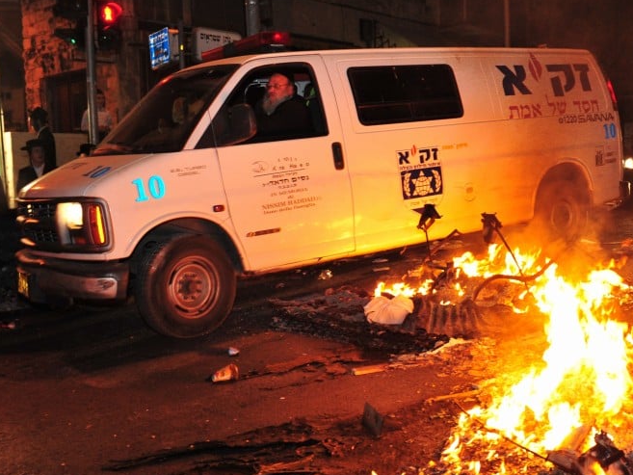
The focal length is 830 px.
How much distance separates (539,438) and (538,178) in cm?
553

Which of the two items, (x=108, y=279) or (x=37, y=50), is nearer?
(x=108, y=279)

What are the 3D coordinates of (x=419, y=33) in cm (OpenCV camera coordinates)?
(338, -667, 2719)

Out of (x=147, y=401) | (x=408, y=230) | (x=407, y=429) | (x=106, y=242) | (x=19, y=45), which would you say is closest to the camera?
(x=407, y=429)

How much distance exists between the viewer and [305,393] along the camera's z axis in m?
5.38

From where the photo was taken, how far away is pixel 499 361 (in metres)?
5.64

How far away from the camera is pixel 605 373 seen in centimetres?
426

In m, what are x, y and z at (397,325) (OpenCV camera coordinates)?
(0.65, 0.70, 6.63)

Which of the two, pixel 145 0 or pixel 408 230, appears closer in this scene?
pixel 408 230

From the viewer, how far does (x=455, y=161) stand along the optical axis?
8310 millimetres

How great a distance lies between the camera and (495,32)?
29.0m

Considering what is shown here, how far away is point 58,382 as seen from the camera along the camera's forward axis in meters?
6.21

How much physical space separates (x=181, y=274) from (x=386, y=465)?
3.44m

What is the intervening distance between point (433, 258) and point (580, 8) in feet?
73.0

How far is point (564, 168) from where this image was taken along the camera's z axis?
9.57 meters

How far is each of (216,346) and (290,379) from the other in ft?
4.34

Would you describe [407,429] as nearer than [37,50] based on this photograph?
Yes

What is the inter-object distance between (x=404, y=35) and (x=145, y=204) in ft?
68.5

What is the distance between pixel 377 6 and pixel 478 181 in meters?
17.7

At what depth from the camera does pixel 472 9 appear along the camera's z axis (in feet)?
88.6

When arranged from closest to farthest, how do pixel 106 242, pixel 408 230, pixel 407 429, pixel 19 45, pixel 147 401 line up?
pixel 407 429, pixel 147 401, pixel 106 242, pixel 408 230, pixel 19 45

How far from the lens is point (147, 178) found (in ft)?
22.3

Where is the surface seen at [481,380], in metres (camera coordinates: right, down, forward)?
(1.06, 0.92, 5.26)
